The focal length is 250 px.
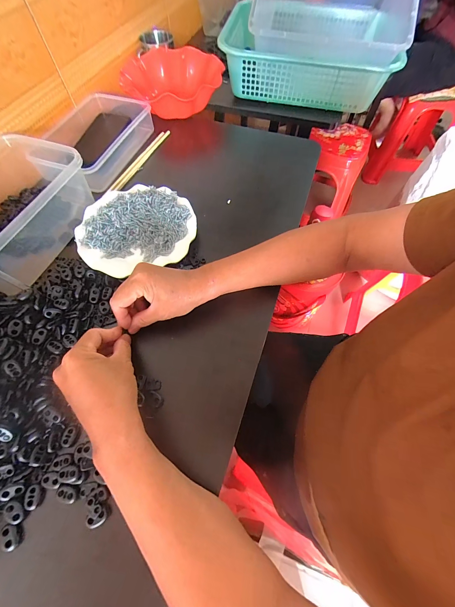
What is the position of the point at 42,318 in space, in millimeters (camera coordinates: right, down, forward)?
(-239, 19, 328)

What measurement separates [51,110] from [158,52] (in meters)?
0.335

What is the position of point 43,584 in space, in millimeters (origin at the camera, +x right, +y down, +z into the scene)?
(-167, 256, 231)

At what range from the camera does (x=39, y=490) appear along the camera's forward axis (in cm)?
26.4

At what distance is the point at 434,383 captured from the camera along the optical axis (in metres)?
0.205

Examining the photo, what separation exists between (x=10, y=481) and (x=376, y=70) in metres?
0.857

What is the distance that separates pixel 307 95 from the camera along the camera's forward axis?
570 millimetres

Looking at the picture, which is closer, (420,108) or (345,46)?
(345,46)

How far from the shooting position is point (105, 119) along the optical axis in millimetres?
595

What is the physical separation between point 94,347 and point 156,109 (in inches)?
22.23

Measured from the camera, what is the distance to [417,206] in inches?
10.81

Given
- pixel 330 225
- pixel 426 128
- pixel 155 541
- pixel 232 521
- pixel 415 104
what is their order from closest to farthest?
pixel 155 541, pixel 232 521, pixel 330 225, pixel 415 104, pixel 426 128

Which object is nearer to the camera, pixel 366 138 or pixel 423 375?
pixel 423 375

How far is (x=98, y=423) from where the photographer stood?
232 millimetres

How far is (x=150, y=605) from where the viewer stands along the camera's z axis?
22.6 centimetres

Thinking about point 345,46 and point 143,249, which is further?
point 345,46

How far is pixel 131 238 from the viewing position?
1.344 feet

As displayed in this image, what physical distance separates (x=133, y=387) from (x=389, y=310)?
1.017 ft

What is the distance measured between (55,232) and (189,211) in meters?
0.226

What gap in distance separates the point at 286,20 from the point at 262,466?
1053 mm

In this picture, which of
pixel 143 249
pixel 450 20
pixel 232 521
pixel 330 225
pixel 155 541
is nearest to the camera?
pixel 155 541

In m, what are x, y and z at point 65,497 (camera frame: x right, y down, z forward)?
(-0.165, 0.197, 0.258)

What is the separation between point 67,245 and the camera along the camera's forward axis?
1.395ft
